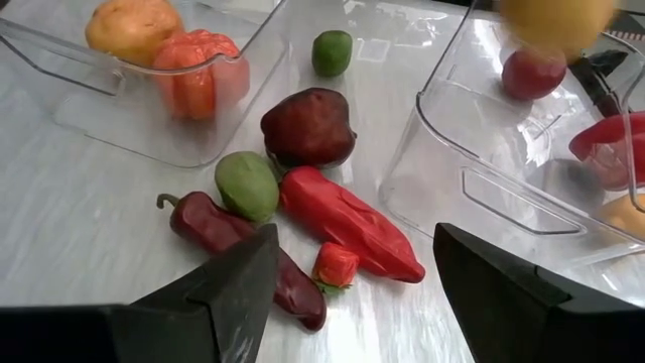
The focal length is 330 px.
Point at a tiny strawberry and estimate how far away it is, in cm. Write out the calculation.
Position in the image: (336, 264)
Endpoints: (326, 290), (343, 247)
Size in the image = sqrt((343 - 326)^2 + (290 - 247)^2) = 46 px
True size ≈ 3.2 cm
Depth = focal length * true size / size in the image = 330 * 3.2 / 46 = 23.0 cm
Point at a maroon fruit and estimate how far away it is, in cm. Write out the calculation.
Position in the image: (306, 127)
Endpoints: (264, 142), (348, 120)
Size in the image = sqrt((348 - 264)^2 + (142 - 120)^2) = 87 px
True size ≈ 6.9 cm
Depth = focal length * true size / size in the image = 330 * 6.9 / 87 = 26.2 cm
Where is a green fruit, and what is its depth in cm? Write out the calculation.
Position in the image: (247, 186)
Endpoints: (221, 199), (275, 176)
Size in the image = sqrt((275 - 221)^2 + (199 - 176)^2) = 59 px
True size ≈ 4.1 cm
Depth = focal length * true size / size in the image = 330 * 4.1 / 59 = 22.9 cm
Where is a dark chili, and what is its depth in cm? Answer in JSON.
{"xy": [209, 224], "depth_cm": 21.2}
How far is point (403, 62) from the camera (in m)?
0.42
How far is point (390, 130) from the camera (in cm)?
34.1
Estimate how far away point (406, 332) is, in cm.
23.1
